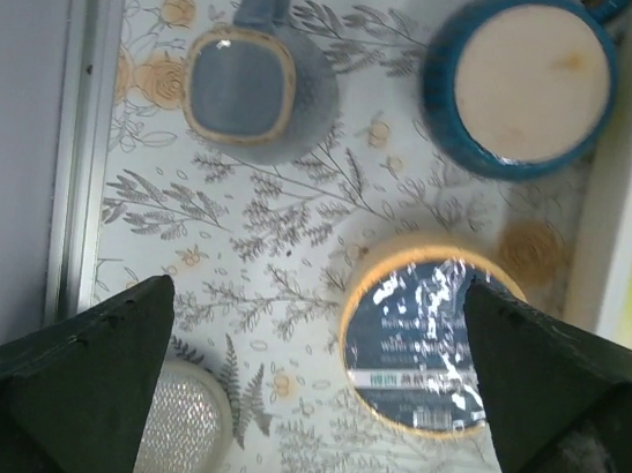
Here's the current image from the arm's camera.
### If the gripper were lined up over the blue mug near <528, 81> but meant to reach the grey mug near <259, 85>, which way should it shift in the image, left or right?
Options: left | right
left

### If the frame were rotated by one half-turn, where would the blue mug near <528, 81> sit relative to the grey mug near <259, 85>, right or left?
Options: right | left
left

